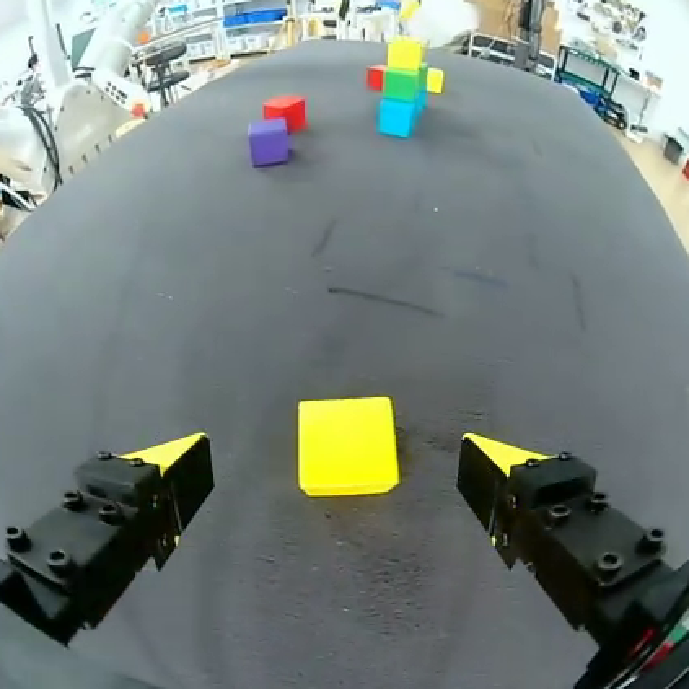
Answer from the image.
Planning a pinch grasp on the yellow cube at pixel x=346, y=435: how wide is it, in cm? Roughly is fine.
About 3 centimetres

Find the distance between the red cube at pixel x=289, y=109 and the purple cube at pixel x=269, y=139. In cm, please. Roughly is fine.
About 7 centimetres

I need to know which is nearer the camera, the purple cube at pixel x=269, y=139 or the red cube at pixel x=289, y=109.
The purple cube

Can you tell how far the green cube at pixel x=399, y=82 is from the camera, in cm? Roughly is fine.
About 26 centimetres

